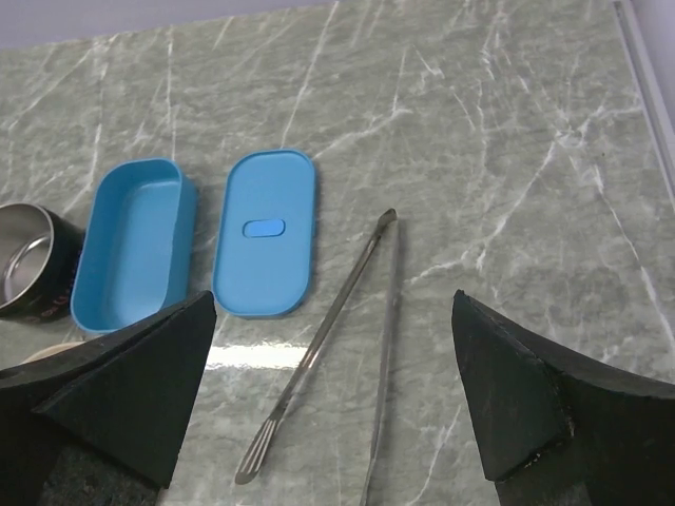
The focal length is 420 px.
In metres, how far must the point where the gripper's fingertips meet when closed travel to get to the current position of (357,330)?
0.245

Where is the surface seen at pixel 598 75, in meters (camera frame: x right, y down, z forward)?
(0.276, -0.191, 0.446)

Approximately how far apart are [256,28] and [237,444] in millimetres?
511

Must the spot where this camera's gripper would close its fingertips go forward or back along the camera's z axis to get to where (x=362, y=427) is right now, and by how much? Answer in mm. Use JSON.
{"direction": "forward", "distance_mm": 207}

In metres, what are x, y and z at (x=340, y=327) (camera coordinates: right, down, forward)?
(-0.005, 0.072, 0.391)

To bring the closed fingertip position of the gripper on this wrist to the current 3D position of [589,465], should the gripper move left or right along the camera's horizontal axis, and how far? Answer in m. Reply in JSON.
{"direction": "right", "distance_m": 0.044}

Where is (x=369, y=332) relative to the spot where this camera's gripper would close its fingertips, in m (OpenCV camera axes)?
(0.028, 0.057, 0.236)

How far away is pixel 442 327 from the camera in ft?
1.234

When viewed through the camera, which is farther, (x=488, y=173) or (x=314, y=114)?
(x=314, y=114)

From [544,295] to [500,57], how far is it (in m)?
0.284

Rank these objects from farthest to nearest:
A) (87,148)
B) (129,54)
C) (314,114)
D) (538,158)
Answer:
(129,54) > (87,148) > (314,114) > (538,158)

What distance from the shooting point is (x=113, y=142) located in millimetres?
525

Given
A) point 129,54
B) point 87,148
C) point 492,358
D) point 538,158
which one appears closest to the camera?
point 492,358

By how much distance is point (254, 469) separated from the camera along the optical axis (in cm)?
35.7

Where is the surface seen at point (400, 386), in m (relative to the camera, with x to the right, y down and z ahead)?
(0.048, 0.119, 0.363)

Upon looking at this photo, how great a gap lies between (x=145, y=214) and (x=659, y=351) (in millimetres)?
520

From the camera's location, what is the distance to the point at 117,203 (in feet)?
1.525

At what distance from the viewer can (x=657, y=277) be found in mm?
362

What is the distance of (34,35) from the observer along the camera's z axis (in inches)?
24.32

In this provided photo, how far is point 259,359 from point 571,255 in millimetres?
306

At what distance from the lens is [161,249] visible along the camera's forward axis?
449 mm

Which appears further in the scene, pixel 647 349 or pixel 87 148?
pixel 87 148

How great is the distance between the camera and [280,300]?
0.402 meters

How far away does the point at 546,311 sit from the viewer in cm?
36.6

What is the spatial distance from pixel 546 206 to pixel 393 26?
299 millimetres

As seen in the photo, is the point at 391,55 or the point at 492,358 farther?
the point at 391,55
